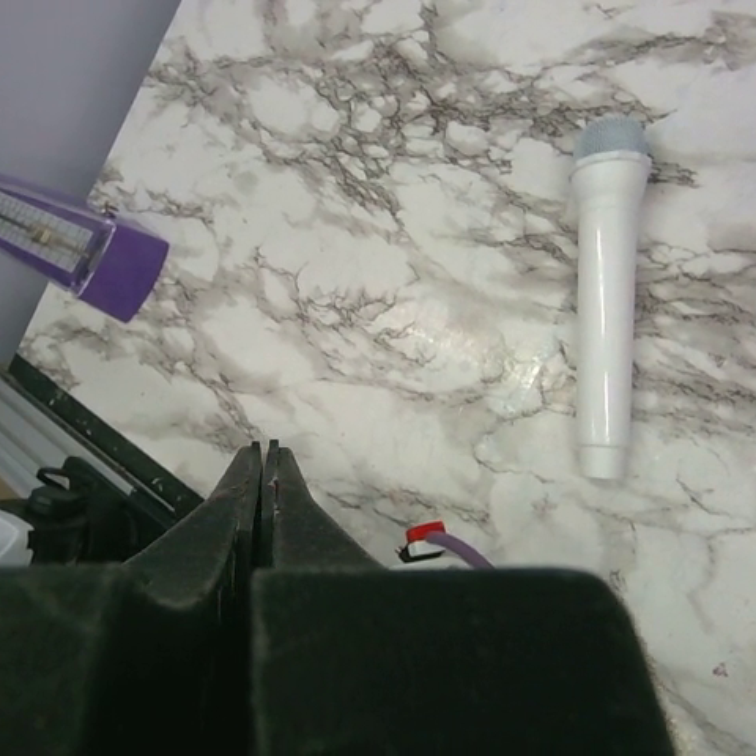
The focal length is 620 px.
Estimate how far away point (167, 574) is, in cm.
7.7
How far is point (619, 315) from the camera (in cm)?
38.5
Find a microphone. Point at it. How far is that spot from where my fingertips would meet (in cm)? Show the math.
Where the fingertips would meet: at (267, 463), depth ≈ 14.9 cm
Microphone: at (607, 301), depth ≈ 38.7 cm
Ahead = object depth − fingertip depth = 38.7 − 14.9 = 23.8 cm
Right of the fingertips ≈ 20.4 cm
Down from the fingertips ≈ -7.0 cm
Straight-line distance = √(ahead² + right² + down²) = √(23.8² + 20.4² + (-7.0)²) = 32.1 cm
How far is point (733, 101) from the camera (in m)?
0.401
